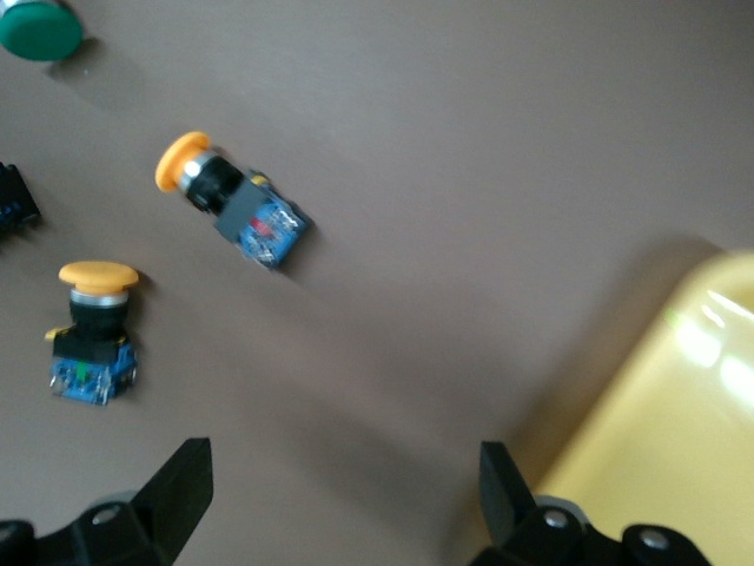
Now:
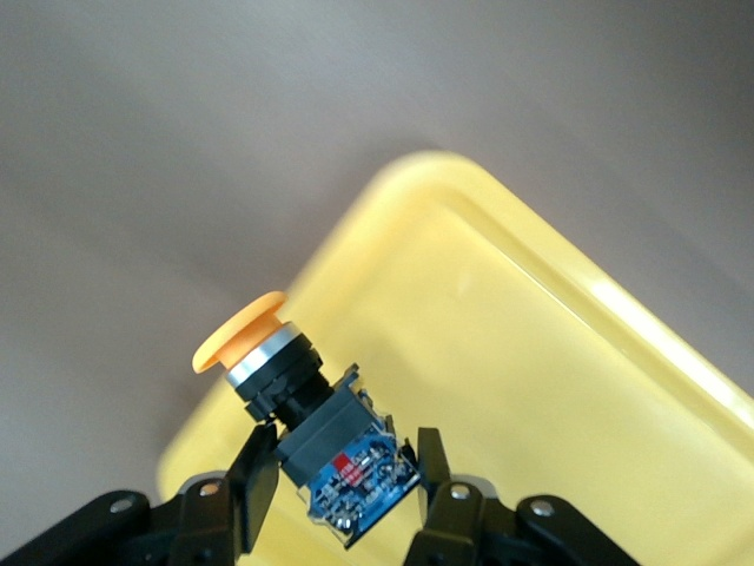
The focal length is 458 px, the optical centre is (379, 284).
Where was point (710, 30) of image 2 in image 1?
out of view
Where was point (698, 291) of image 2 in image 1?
out of view
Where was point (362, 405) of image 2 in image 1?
moved
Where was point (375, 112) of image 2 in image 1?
[641, 215]
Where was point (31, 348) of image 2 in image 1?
[308, 477]
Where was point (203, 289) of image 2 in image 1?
[483, 397]
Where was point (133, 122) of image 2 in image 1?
[411, 252]
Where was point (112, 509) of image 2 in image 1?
on the gripper
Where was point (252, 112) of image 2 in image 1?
[526, 229]
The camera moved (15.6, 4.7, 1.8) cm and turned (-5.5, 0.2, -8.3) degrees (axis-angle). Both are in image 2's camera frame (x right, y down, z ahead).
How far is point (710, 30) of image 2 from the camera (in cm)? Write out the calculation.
In image 1: out of view, so can't triangulate
Depth ≈ 21.7 cm
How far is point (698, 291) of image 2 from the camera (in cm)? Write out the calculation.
In image 1: out of view, so can't triangulate
Depth ≈ 24.5 cm
